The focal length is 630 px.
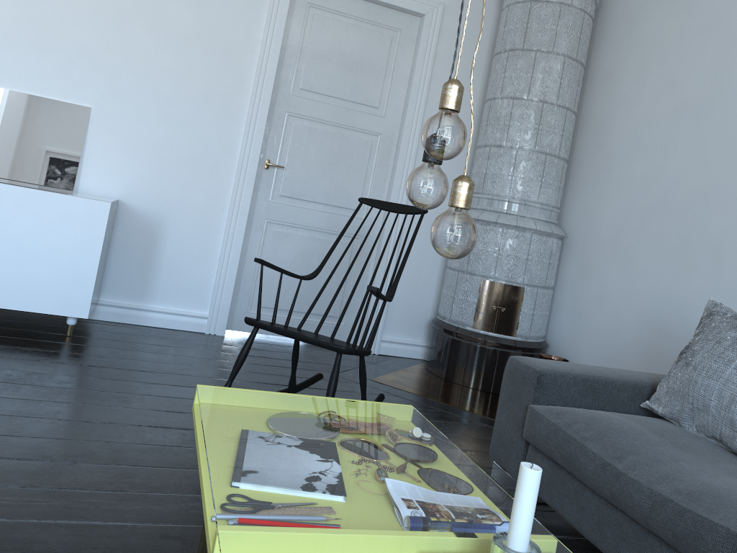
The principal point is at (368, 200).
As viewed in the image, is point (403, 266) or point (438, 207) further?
point (438, 207)

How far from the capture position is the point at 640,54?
3.81m

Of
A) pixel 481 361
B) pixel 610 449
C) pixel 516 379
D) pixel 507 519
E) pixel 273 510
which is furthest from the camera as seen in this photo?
pixel 507 519

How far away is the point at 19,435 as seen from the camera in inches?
80.8

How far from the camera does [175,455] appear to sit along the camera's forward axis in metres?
2.12

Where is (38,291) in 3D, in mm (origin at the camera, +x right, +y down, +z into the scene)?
(-1666, 456, 3200)

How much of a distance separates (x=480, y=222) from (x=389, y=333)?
1.03 metres

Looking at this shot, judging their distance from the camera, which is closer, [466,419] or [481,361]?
[466,419]

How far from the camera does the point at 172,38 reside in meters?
3.89

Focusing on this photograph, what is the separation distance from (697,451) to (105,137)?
338 cm

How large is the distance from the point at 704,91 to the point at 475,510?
27.0 ft

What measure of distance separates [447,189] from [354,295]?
3.34 m

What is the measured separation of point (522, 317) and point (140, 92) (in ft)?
8.86

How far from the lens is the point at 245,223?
403cm

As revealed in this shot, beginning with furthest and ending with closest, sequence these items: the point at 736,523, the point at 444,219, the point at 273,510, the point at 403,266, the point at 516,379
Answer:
the point at 273,510 → the point at 403,266 → the point at 516,379 → the point at 736,523 → the point at 444,219

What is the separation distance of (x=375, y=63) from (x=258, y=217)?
1.32 m

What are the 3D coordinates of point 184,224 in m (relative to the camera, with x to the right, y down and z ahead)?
(-1.14, 0.15, 3.94)

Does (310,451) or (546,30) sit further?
(310,451)

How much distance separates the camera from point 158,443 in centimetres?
219

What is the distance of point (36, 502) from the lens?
167 cm

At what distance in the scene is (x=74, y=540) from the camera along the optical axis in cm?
153

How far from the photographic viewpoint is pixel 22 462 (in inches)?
73.6

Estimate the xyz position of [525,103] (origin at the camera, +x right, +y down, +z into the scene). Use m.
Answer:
(0.98, -0.61, 3.98)
